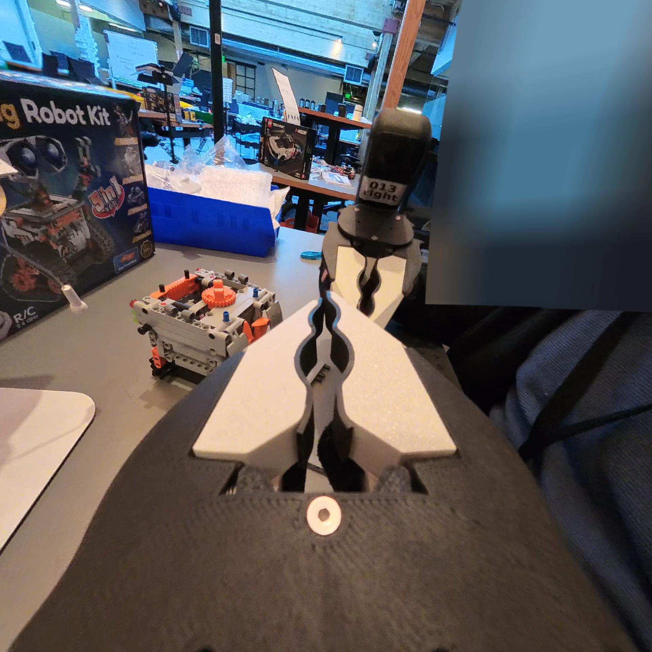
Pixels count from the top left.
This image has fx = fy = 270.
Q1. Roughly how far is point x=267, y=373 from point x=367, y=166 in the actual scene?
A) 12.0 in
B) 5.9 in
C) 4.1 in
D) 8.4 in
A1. D)

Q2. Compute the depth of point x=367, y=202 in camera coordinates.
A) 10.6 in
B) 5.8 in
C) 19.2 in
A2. A)

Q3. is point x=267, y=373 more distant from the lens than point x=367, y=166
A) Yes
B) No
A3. B)

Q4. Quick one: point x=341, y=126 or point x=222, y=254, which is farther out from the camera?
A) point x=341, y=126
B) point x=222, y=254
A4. A)

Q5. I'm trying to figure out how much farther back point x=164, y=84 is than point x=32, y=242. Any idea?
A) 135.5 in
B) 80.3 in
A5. B)

